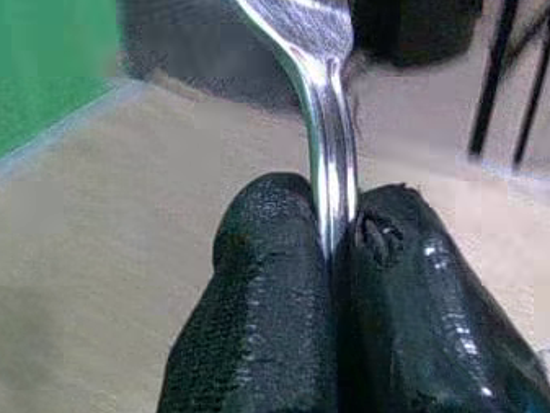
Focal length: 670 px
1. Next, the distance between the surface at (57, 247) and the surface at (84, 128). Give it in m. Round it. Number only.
0.12
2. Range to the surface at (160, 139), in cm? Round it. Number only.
42
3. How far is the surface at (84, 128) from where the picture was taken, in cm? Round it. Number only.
44
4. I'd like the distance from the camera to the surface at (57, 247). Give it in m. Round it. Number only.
0.35
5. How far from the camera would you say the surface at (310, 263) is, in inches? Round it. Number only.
3
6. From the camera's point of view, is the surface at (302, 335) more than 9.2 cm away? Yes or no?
No.
